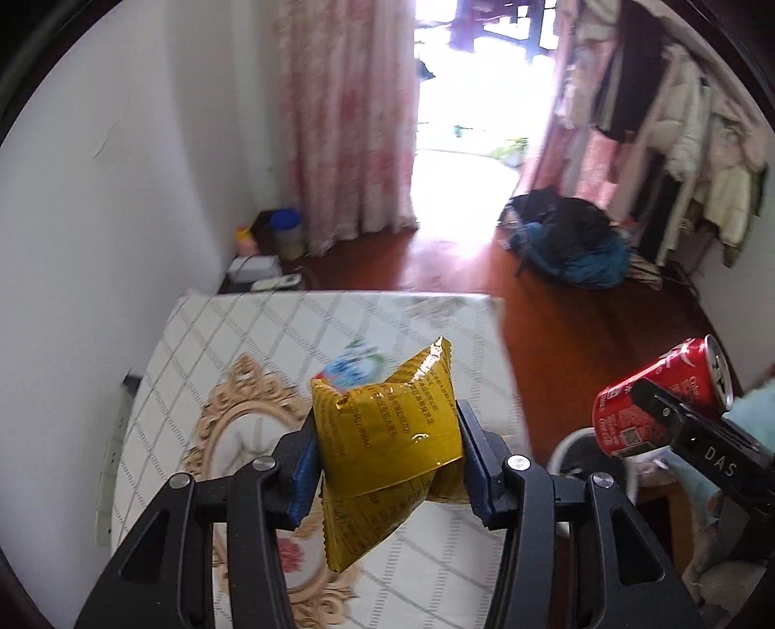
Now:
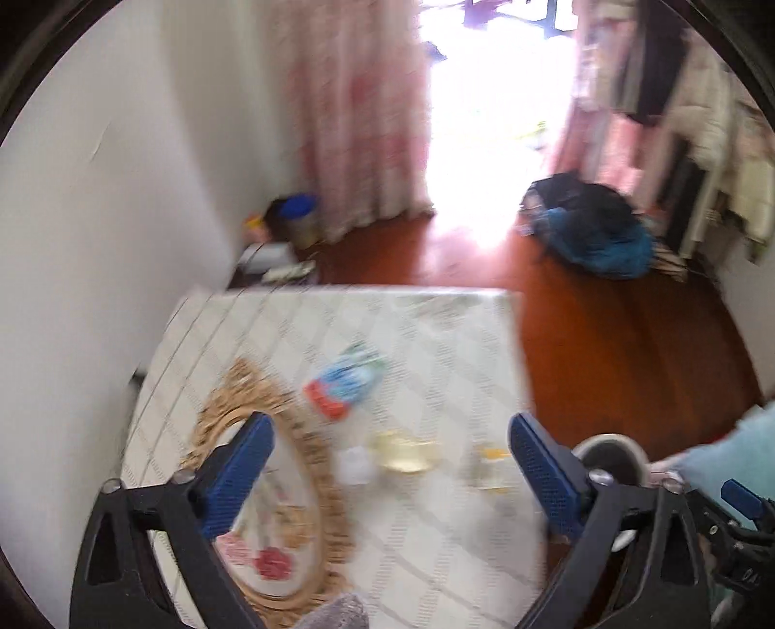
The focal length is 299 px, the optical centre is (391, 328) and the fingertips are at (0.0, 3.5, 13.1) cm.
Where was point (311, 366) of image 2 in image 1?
[312, 362]
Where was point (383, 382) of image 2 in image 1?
[384, 375]
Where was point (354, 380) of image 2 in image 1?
[358, 371]
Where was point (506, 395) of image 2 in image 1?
[497, 388]
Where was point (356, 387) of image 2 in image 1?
[360, 378]
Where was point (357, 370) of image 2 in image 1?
[360, 363]
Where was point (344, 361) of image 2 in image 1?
[347, 354]
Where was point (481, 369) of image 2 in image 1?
[474, 363]
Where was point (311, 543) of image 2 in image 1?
[321, 531]
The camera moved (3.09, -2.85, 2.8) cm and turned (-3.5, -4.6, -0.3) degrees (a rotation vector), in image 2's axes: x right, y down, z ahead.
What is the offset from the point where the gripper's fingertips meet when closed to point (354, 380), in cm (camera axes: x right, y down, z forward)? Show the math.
Match in image 1: (358, 371)
Lens distortion: small
With the camera's turn undone = (358, 371) rotated by (3.5, 4.6, 0.3) degrees = (382, 352)
Shift in x = 382 − 354 = 28 px
Pixels from centre = 382 − 391 = -9 px
Depth = (focal length × move right − pixels from centre × move ahead) / shift = (299 × 3.09 − (-9) × 2.8) / 28 = (923.91 − (-25.2)) / 28 = 949.11 / 28 = 33.9 cm
Right of the camera = (x − centre x) × depth / focal length = (354 − 391) × 33.9 / 299 = -4.2 cm
Down from the camera = (y − centre y) × depth / focal length = (380 − 328) × 33.9 / 299 = 5.9 cm
Offset = (right, down, depth) − fingertips = (-4.2, 5.9, 33.9) − (0.0, 3.5, 13.1) = (-4.2, 2.4, 20.8) cm
Between the fingers? no
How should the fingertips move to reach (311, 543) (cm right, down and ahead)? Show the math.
Match in image 1: (321, 531)
Lens distortion: too large to triangulate
Depth by eye ≈ 25.0 cm
Right of the camera ≈ -8.6 cm
Down from the camera ≈ 23.1 cm
Offset = (right, down, depth) − fingertips = (-8.6, 23.1, 25.0) − (0.0, 3.5, 13.1) = (-8.6, 19.6, 11.9) cm
Between the fingers? no
